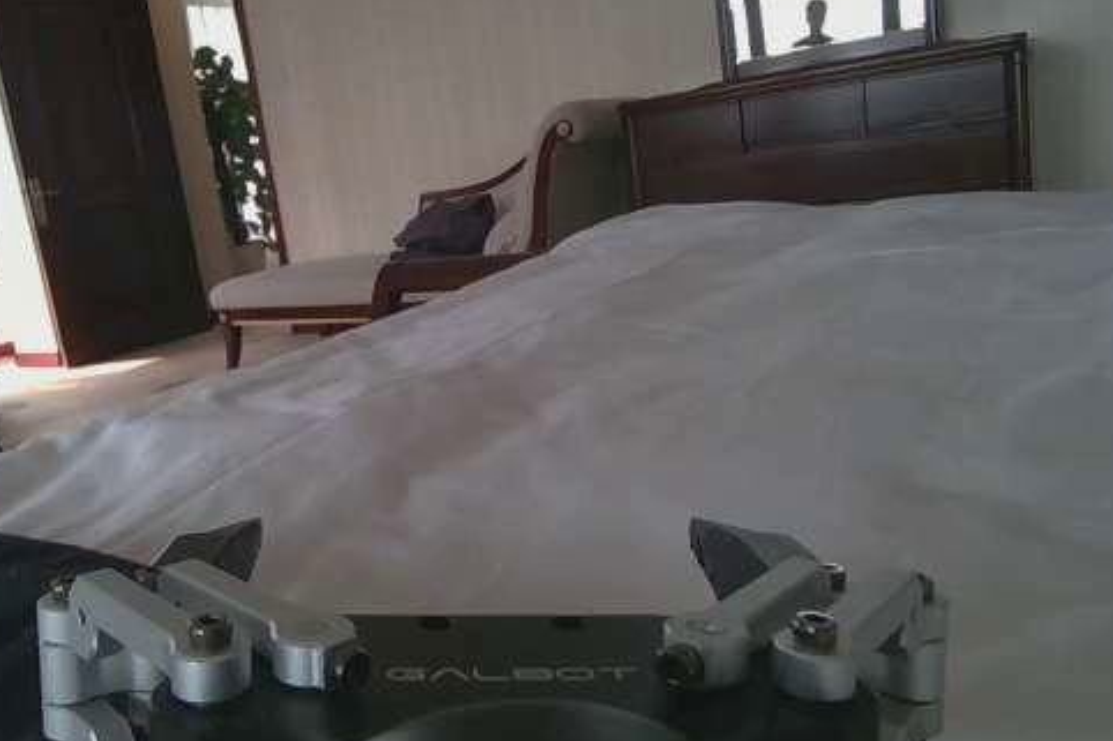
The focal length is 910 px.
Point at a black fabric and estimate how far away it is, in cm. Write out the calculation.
Pixel: (453, 225)
Endpoints: (395, 238), (493, 221)
Size in pixels = √((493 - 395)² + (238 - 221)²) = 99 px
True size ≈ 39.9 cm
Depth = focal length · true size / size in pixels = 910 · 39.9 / 99 = 366.8 cm
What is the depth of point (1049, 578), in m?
0.297
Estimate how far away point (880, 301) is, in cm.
66.6
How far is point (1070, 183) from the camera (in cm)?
280.0
